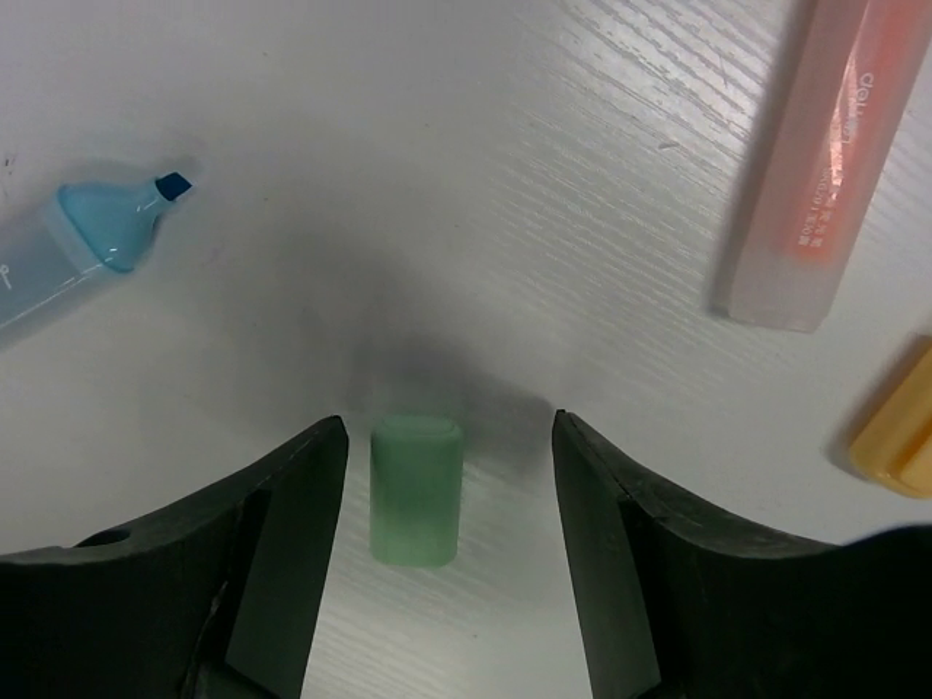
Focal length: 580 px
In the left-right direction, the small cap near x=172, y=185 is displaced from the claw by 0.061 metres left.
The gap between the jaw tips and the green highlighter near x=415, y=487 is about 0.017 metres.
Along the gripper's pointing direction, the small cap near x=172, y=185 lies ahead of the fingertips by 0.031 metres.
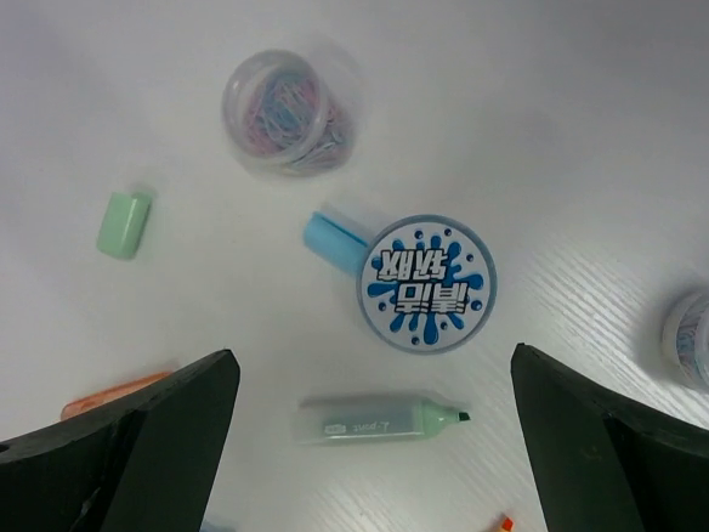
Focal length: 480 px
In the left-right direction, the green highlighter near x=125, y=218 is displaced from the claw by 0.166 metres left.
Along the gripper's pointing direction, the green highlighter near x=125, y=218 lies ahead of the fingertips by 0.157 metres.
